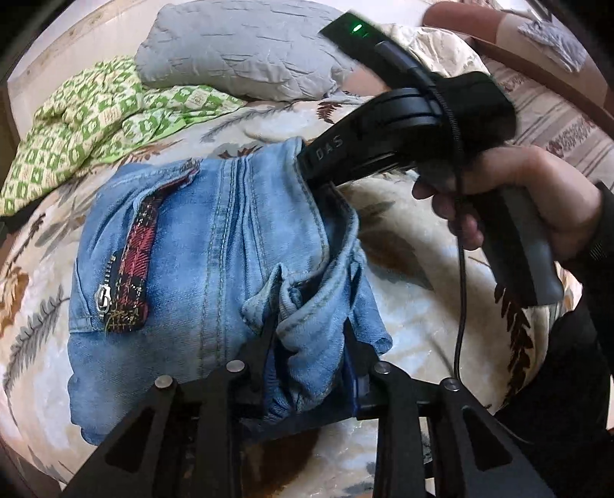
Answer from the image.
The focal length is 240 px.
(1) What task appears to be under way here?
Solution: Folding or handling clothing
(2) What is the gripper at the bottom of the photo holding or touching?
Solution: It is touching a piece of blue denim clothing.
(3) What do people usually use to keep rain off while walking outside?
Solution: An umbrella
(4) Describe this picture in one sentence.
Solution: A blue denim garment lies on a leaf-print bed cover between black gripper jaws, while a person's hand holds a black handheld device against it.
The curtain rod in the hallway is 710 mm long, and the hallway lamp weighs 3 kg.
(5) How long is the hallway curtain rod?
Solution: 710 mm
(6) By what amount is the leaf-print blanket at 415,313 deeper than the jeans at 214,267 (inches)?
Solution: 1.8 in.
